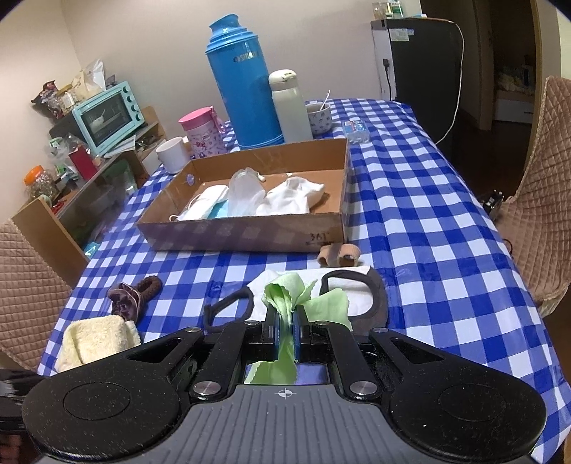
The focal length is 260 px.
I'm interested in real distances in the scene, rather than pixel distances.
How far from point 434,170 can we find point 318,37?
0.97 m

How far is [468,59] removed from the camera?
1.61m

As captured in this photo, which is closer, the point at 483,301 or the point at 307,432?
the point at 307,432

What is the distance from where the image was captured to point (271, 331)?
0.10 metres

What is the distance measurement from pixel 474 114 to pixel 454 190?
257.1 cm

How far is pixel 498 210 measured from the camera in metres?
0.65

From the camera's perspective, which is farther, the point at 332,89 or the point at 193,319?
the point at 332,89

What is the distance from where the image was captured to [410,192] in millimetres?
388

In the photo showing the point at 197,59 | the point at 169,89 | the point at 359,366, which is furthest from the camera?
the point at 169,89

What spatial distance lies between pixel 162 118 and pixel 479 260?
5.174 feet

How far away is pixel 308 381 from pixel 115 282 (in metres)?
0.38

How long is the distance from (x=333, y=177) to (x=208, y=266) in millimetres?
264

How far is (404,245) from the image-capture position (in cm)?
31.6

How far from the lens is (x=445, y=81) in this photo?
28.79 inches

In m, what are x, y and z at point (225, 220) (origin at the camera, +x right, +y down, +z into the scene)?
(-0.077, -0.034, 0.340)

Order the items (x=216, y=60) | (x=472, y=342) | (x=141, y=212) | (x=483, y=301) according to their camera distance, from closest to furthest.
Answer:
(x=472, y=342)
(x=483, y=301)
(x=216, y=60)
(x=141, y=212)

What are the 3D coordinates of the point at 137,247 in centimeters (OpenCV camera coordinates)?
(-29.0, 0.0, 46.9)

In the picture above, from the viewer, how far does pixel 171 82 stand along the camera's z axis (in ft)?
3.71

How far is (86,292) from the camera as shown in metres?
0.42

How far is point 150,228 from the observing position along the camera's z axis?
0.40 m

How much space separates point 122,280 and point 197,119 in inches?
16.32

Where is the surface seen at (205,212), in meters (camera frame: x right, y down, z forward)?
(-0.134, -0.059, 0.436)

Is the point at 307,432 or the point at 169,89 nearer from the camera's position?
the point at 307,432
